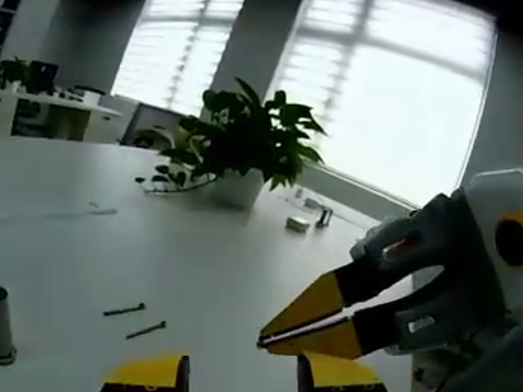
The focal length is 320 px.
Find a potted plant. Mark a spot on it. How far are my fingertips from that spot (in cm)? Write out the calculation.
Where the fingertips would meet: at (246, 366), depth ≈ 11.6 cm
Potted plant: at (249, 143), depth ≈ 87.3 cm
Forward = object depth - fingertip depth = 87.3 - 11.6 = 75.7 cm
Right of the fingertips ≈ 2.8 cm
Down from the fingertips ≈ -26.2 cm
Total distance = √(forward² + right² + down²) = √(75.7² + 2.8² + (-26.2)²) = 80.2 cm
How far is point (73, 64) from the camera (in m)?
4.461
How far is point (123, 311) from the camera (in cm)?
32.6
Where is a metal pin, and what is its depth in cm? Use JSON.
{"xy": [2, 353], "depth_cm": 18.8}
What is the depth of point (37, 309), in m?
0.266
